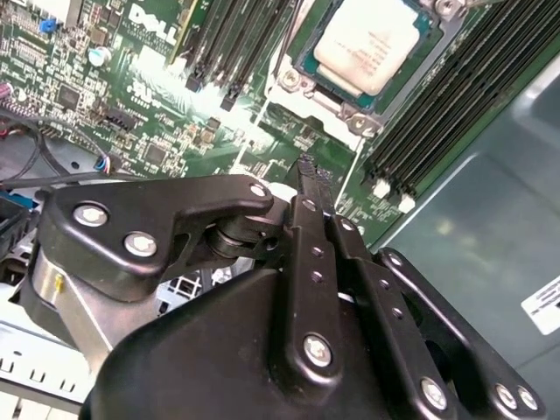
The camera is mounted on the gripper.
Between the motherboard at (165, 122) and the cpu at (371, 44), the one that comes first in depth is the cpu.
Weighing the spot at (274, 285) against the spot at (206, 46) for camera distance, the nearer is the spot at (274, 285).
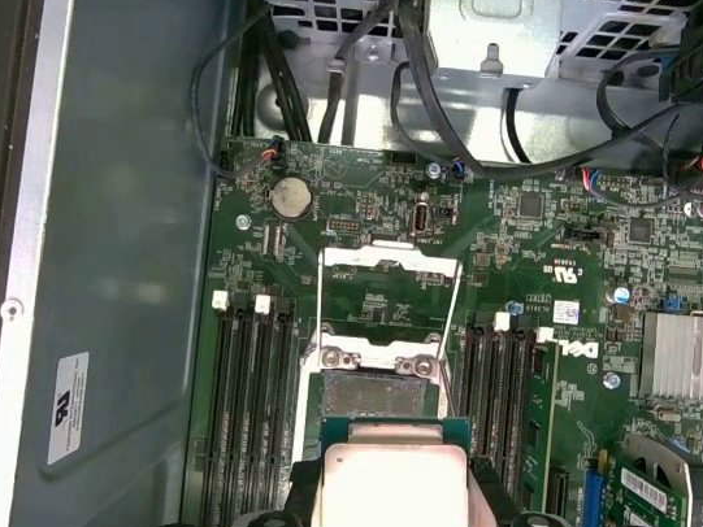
Weighing the spot at (298, 294) against the spot at (433, 103) for camera distance, the nearer is the spot at (433, 103).
